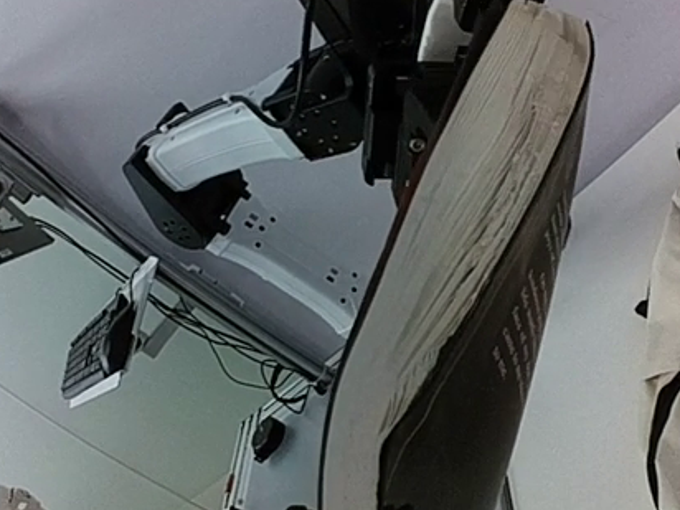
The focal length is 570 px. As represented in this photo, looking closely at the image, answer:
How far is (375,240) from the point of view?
31.77 inches

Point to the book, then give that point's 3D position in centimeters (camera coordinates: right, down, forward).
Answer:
[482, 273], at (2.7, 0.3, 10.5)

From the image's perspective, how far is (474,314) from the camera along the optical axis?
0.103 metres

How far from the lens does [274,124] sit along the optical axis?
1.293 ft

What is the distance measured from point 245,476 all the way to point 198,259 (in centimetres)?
41.7

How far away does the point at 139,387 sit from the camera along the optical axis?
152.1 cm

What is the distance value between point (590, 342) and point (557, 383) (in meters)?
0.056

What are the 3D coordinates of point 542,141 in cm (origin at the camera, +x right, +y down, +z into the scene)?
(4.2, -2.4, 11.1)

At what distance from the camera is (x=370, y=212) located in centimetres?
78.6

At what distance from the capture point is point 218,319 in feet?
2.946

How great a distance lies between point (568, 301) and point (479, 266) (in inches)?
22.61

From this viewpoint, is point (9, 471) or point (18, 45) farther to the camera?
point (9, 471)

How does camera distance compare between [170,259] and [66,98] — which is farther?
[170,259]

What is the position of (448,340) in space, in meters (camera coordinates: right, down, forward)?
(0.019, 0.015, 0.100)

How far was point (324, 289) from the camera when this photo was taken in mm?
608

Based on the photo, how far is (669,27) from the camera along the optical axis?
0.616 metres

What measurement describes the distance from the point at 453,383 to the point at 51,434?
6.419ft

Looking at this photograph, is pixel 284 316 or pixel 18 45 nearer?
pixel 18 45
